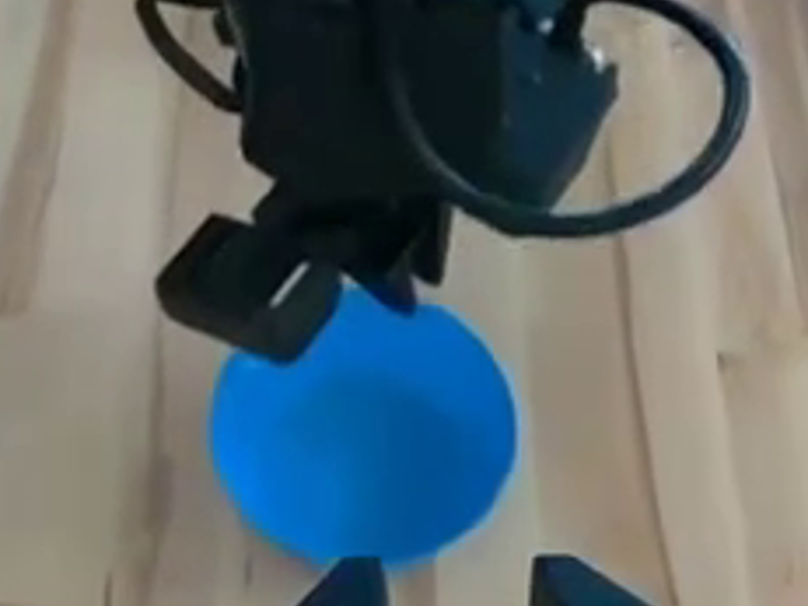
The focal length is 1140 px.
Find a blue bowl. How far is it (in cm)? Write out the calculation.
Position in the image: (365, 439)
Opposite edges: (238, 513), (492, 352)
Apparent size = √((492 − 238)² + (513 − 352)²) = 301 px
Actual size ≈ 12.5 cm
Depth = focal length × actual size ÷ apparent size = 1140 × 12.5 ÷ 301 = 47.3 cm
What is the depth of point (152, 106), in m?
0.56
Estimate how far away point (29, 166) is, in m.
0.54
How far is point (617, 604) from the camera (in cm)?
9.5
